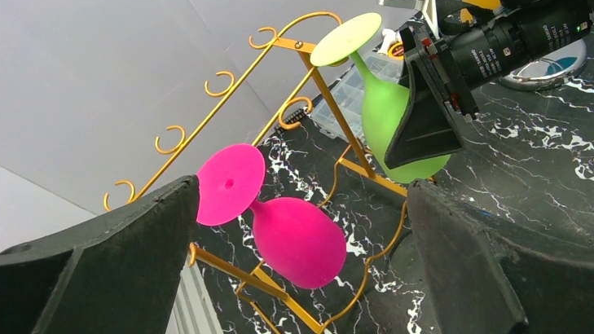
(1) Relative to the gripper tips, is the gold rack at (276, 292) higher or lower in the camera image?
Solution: Lower
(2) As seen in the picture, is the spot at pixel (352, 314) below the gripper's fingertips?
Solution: Yes
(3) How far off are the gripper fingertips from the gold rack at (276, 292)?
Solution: About 39.8 centimetres
